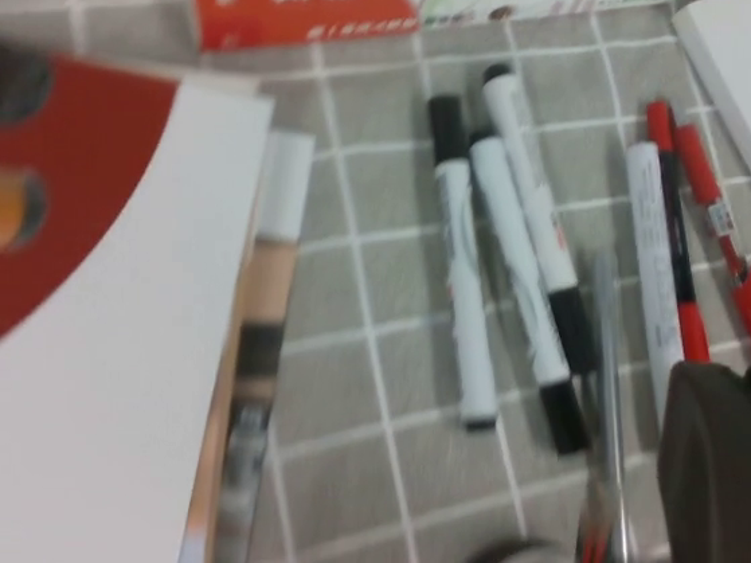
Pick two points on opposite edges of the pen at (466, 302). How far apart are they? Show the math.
Actual size ≈ 14.6 cm
Endpoints: (445, 95), (480, 429)
Apparent size = sqrt((480 - 445)^2 + (429 - 95)^2) = 336 px
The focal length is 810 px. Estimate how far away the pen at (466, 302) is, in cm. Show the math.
Distance = focal length * actual size / apparent size = 810 * 14.6 / 336 = 35.2 cm
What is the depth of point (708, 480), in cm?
9.1
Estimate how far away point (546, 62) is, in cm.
39.6
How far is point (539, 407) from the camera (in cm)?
35.3
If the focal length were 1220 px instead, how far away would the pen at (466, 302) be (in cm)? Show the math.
Distance = focal length * actual size / apparent size = 1220 * 14.6 / 336 = 53.0 cm
